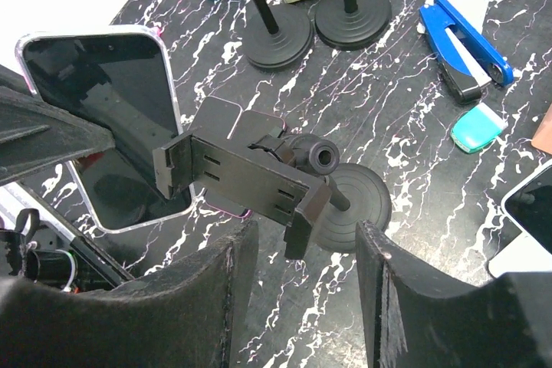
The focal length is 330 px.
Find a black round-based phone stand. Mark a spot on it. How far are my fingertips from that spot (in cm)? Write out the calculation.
Where the fingertips would meet: at (305, 226), depth ≈ 14.9 cm
Black round-based phone stand: at (352, 21), depth ≈ 46.9 cm
Forward = object depth − fingertip depth = 46.9 − 14.9 = 32.0 cm
Right of the fingertips ≈ 5.0 cm
Down from the fingertips ≈ -25.3 cm
Total distance = √(forward² + right² + down²) = √(32.0² + 5.0² + (-25.3)²) = 41.1 cm
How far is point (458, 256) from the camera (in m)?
0.376
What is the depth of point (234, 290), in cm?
10.4
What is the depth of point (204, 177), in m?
0.153
